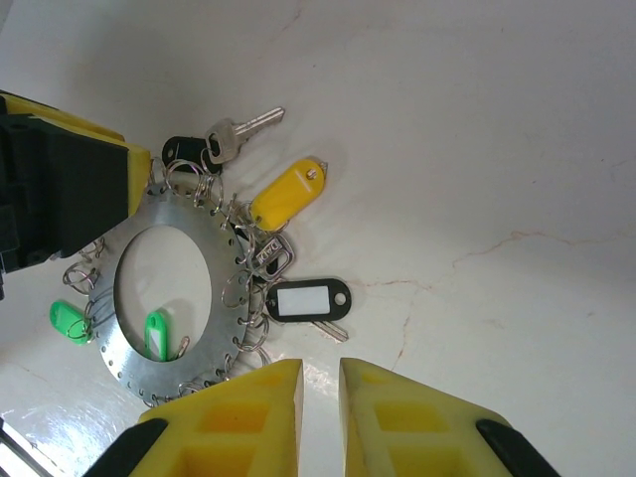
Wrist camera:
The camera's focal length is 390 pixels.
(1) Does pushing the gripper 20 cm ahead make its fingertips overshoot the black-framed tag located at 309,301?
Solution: yes
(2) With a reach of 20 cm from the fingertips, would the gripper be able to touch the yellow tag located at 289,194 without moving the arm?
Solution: yes
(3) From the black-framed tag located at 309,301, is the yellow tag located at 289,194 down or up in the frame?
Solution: up
